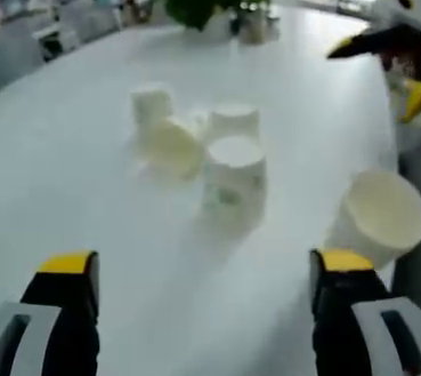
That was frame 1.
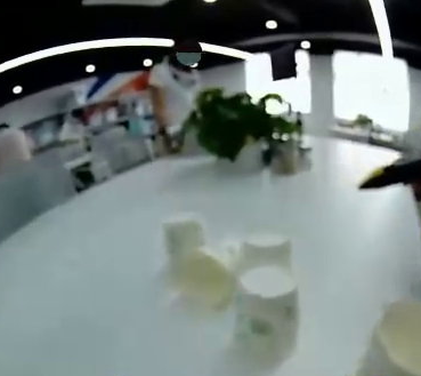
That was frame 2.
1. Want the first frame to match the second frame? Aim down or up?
Up
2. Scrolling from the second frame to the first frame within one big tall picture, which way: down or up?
Down
